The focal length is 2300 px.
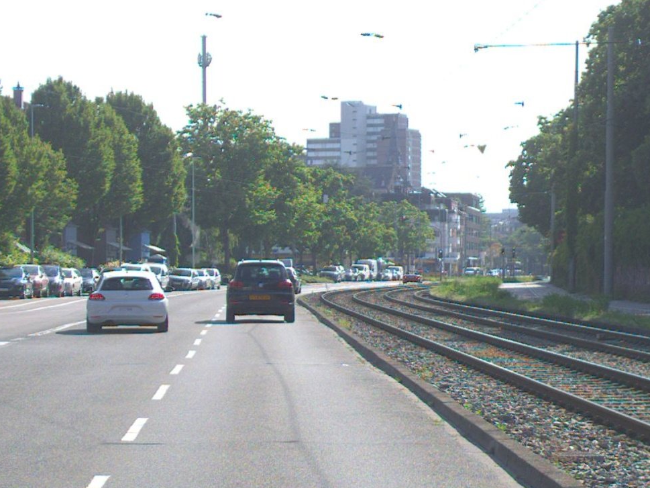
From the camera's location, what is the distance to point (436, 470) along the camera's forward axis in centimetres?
1692

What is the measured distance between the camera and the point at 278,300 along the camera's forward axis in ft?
195

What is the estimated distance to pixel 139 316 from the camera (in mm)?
49979

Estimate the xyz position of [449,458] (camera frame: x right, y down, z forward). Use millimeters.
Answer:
(972, 1663, 17936)

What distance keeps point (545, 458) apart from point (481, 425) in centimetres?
450

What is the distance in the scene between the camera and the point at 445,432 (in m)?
20.6

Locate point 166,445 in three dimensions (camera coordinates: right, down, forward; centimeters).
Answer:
(-132, 166, 1906)

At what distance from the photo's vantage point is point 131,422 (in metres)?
21.5

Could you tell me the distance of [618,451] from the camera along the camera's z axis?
18.2 meters

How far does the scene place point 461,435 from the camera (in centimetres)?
2034

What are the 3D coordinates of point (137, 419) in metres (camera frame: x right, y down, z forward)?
(-1.77, 1.64, 21.71)

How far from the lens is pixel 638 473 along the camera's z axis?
53.4ft

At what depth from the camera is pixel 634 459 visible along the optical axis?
17946 mm

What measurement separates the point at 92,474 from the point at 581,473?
349 centimetres
